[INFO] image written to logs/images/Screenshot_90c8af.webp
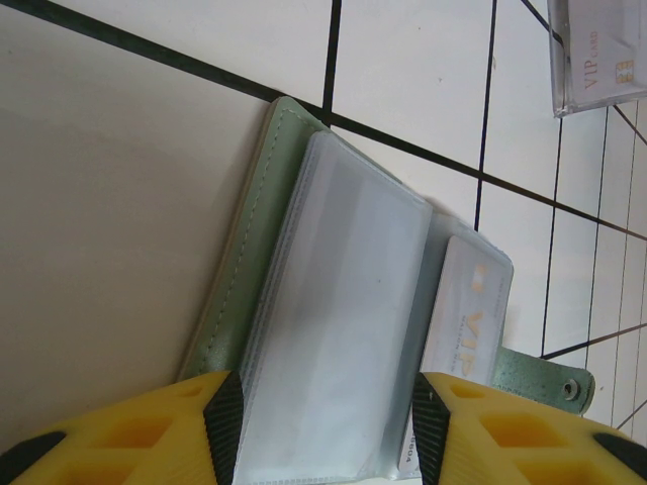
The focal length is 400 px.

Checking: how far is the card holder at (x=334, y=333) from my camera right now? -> 0.118 m, roughly.
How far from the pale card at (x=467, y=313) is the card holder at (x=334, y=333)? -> About 0.068 m, straight-line.
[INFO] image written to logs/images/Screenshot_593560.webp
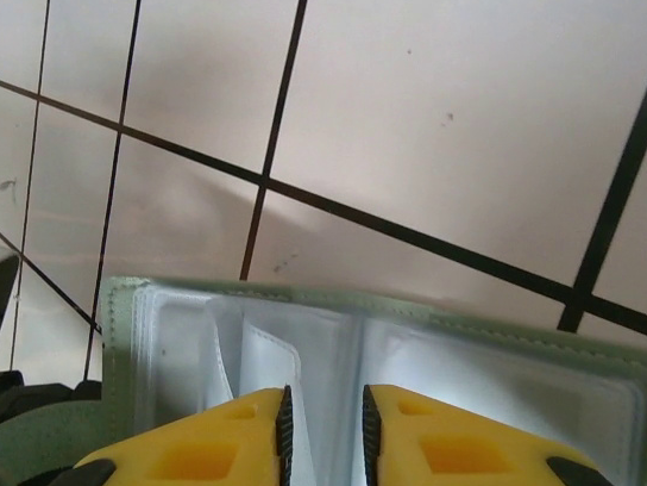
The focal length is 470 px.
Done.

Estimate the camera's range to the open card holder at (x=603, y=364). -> The depth is 0.098 m.
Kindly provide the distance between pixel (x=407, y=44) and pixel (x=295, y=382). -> Close to 0.100 m.
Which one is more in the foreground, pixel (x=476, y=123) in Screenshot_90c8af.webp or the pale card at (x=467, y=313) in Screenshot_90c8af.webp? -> The pale card at (x=467, y=313) in Screenshot_90c8af.webp, I think.
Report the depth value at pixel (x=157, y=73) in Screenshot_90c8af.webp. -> Estimated at 0.090 m.
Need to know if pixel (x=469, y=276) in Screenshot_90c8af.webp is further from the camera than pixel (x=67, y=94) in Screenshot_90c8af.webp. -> yes
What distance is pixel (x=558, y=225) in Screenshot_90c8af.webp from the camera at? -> Depth: 0.263 m.
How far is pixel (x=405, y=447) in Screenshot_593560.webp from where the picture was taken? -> 0.066 m or so.
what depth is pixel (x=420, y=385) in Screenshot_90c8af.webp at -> 0.086 m from the camera.
